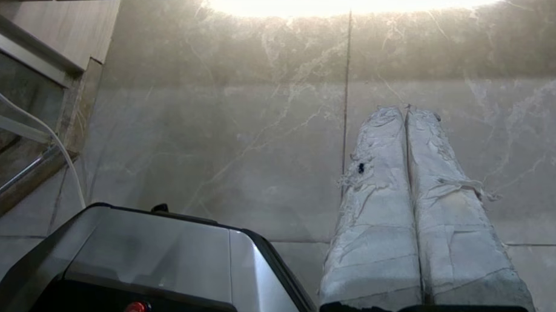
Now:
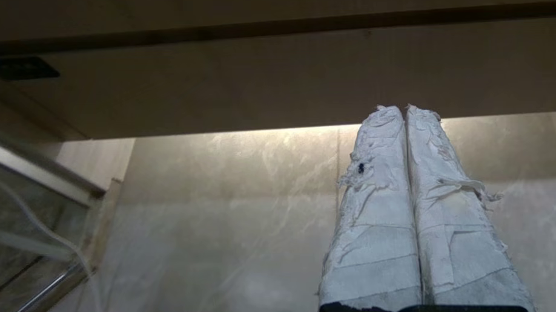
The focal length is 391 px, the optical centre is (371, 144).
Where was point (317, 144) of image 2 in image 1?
[325, 27]
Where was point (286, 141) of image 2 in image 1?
[290, 24]
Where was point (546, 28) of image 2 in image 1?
out of view
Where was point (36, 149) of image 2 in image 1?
out of view
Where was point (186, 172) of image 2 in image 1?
[175, 55]
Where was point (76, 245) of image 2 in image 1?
[53, 128]
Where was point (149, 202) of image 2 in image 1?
[134, 87]
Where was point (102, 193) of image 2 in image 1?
[80, 73]
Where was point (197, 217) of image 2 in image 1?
[187, 104]
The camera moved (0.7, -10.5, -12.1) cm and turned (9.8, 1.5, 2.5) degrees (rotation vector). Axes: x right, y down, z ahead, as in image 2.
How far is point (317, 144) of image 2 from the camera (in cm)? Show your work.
Same point in image 1: (325, 27)
Lens distortion: small
With the camera's turn undone = (325, 27) rotated by (-9.8, -1.5, -2.5) degrees = (313, 99)
Disparity in y = 99 - 144 = -45 px
Pixels from centre = 99 - 144 = -45 px
Depth = (focal length · move down - pixels from centre · move ahead) / disparity = (391 · (-10.5) - (-45) · (-12.1)) / (-45) = (-4105.5 - 544.5) / (-45) = -4650 / (-45) = 103.3 cm
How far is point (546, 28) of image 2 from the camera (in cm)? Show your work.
Same point in image 1: out of view, so can't triangulate
Depth ≈ 58.9 cm
